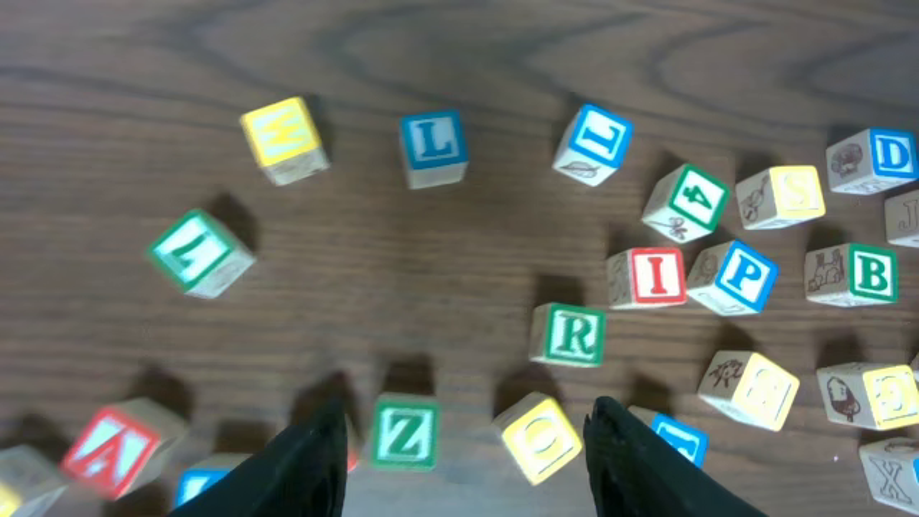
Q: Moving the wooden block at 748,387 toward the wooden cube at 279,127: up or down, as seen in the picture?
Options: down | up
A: up
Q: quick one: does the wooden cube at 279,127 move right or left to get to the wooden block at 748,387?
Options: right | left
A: right
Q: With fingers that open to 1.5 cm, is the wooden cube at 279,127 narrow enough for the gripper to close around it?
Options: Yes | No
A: No
